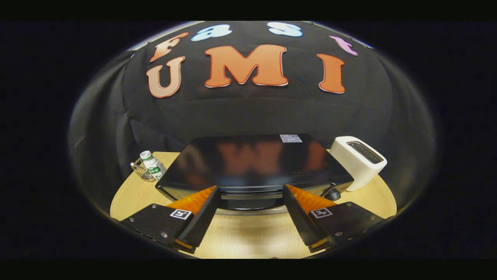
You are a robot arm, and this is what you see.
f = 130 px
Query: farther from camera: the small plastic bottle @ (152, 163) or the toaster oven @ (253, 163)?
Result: The small plastic bottle
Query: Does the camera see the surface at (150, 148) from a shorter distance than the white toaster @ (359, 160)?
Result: No
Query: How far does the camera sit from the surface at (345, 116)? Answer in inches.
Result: About 19.0 in
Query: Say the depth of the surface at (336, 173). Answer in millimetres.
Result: About 190 mm
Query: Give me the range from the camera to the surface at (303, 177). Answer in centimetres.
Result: About 19.3 cm
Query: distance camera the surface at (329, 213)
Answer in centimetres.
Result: About 6.6 cm
